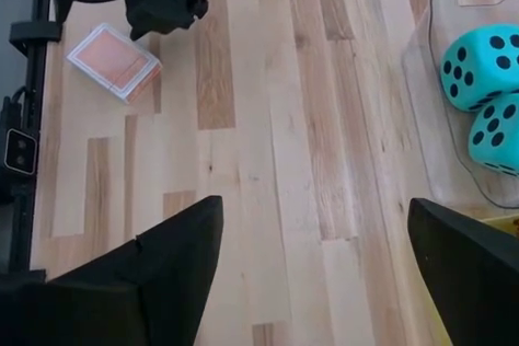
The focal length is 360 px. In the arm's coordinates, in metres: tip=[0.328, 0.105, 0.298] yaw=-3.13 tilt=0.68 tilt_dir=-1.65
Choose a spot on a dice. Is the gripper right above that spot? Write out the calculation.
Dice: pixel (492, 61)
Spot straight below the gripper: (274, 253)
Gap right in the picture ≈ 0.240 m
Gap up in the picture ≈ 0.204 m
Picture right, in the arm's axes = (cos(yaw), sin(yaw)) = (cos(-3.13), sin(-3.13)) = (-1.000, -0.012)
Picture up, in the arm's axes = (-sin(yaw), cos(yaw)) = (0.012, -1.000)
Move = gap right · picture right + gap up · picture up = 0.240 · (-1.000, -0.012) + 0.204 · (0.012, -1.000) = (-0.238, -0.207) m
Goal = tip + move = (0.328, 0.105) + (-0.238, -0.207) = (0.090, -0.102) m
Length of the move = √((-0.238)² + (-0.207)²) = 0.315 m
Lined up (within 0.02 m)? 0.315 ≥ 0.02, so no
